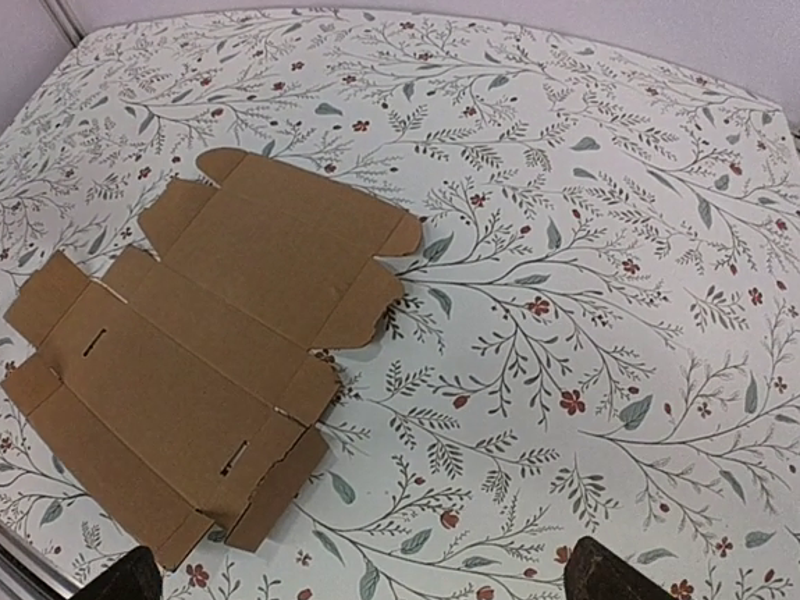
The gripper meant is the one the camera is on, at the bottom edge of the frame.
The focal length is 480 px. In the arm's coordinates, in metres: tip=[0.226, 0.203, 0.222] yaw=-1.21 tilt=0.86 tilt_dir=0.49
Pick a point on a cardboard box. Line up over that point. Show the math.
Cardboard box: pixel (174, 386)
Spot straight below the gripper: (411, 544)
Gap right in the image ≈ -0.176 m
Gap up in the image ≈ 0.115 m
Image right, in the arm's axes = (cos(yaw), sin(yaw)) = (cos(-1.21), sin(-1.21)) = (0.353, -0.936)
Image up, in the arm's axes = (-sin(yaw), cos(yaw)) = (0.936, 0.353)
Move = gap right × image right + gap up × image up = -0.176 × (0.353, -0.936) + 0.115 × (0.936, 0.353) = (0.046, 0.205) m
Target = tip + move = (0.226, 0.203) + (0.046, 0.205) = (0.272, 0.408) m
Length of the move = √(0.046² + 0.205²) = 0.210 m
Lined up already (within 0.02 m)? 0.210 ≥ 0.02, so no
